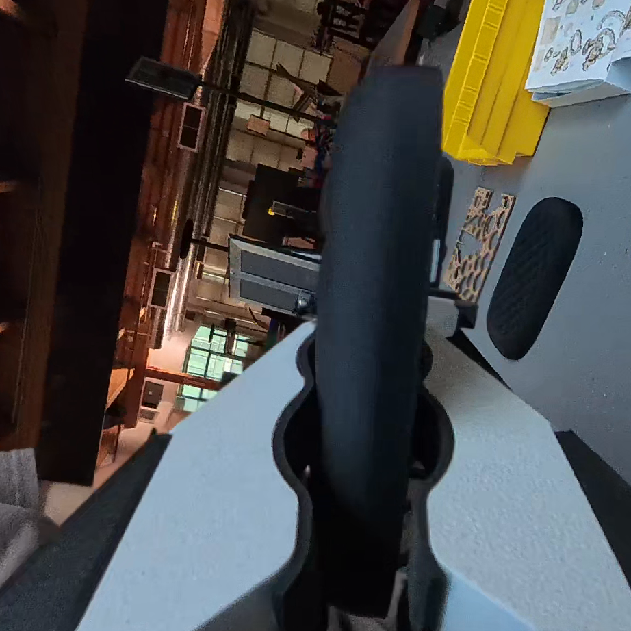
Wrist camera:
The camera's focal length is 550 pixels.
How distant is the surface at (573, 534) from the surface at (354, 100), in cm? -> 7.8
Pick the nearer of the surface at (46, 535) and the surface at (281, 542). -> surface at (281, 542)
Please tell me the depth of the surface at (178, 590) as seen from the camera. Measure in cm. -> 6.7
